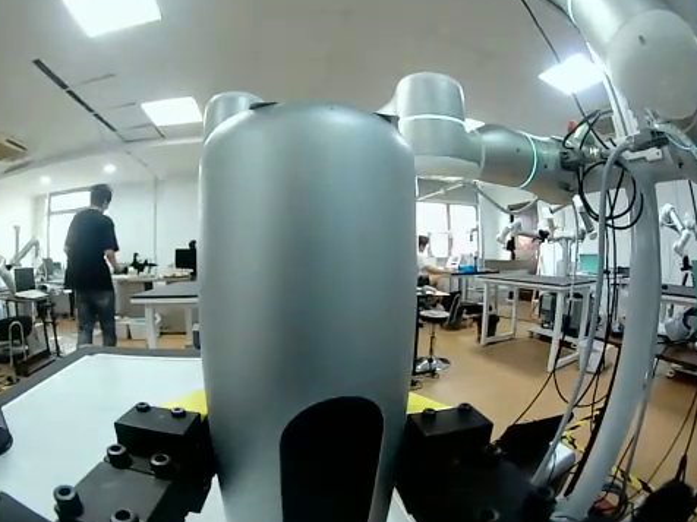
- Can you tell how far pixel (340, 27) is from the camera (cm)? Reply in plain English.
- The z-distance from the camera to pixel (340, 27) is 177.3 centimeters.
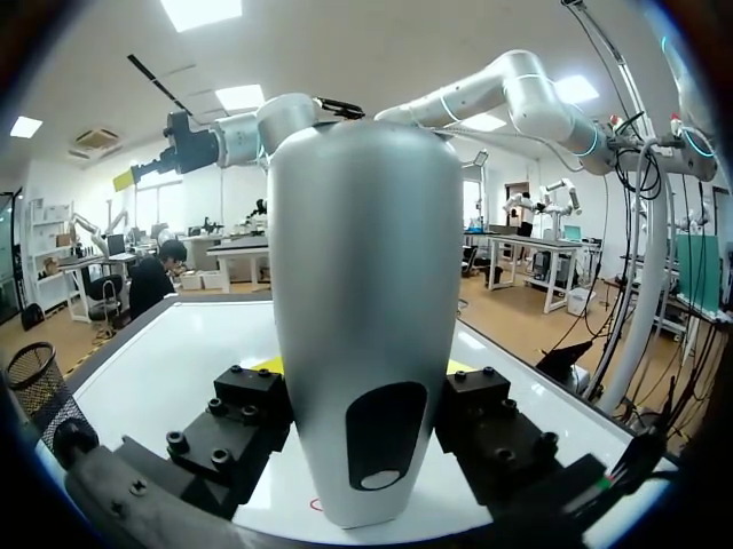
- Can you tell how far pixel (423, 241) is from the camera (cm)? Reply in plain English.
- The z-distance from the camera to pixel (423, 241) is 6.0 centimeters.
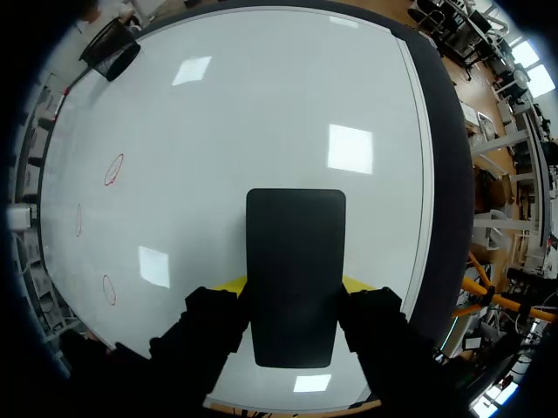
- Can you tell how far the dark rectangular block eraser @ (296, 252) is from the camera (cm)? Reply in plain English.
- The z-distance from the camera to the dark rectangular block eraser @ (296, 252) is 8.4 centimeters.
